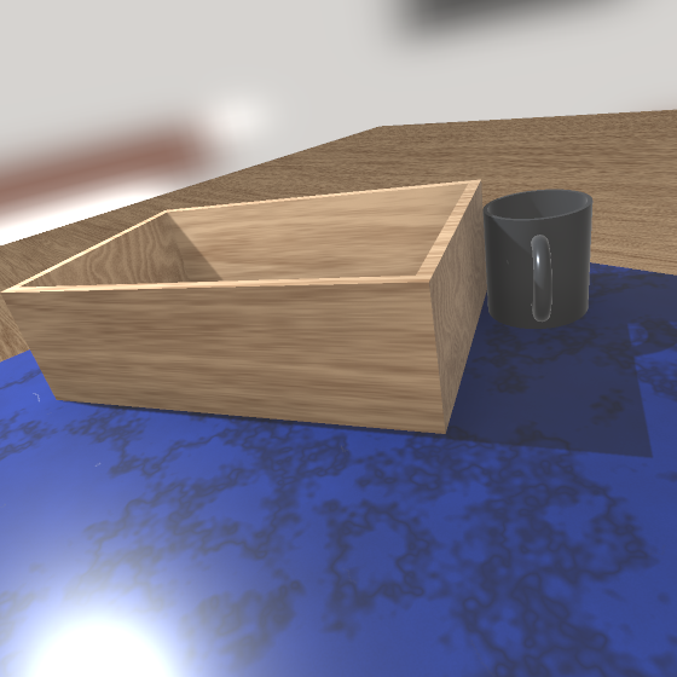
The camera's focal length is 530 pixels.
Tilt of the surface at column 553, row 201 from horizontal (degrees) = 90
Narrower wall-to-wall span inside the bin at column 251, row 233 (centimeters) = 16.6
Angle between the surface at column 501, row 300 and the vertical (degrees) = 0
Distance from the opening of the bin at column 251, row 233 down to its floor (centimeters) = 8.0
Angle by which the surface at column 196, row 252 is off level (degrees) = 90
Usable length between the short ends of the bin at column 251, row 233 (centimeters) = 27.5
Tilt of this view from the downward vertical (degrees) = 62
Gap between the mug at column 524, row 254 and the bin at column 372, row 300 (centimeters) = 0.5
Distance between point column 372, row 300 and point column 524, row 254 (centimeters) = 13.5
